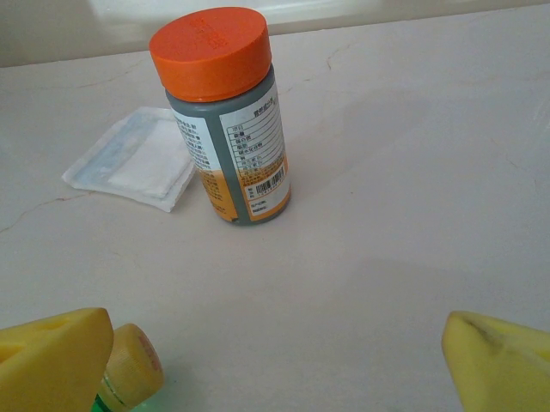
Which way in the onboard image, up or down, gets the tool pointing at the yellow cap seen at (129, 369)?
a) up b) down
Answer:
b)
Does aligning the hand with the yellow cap seen at (129, 369) involve moving right?
a) Yes b) No
Answer:
b)
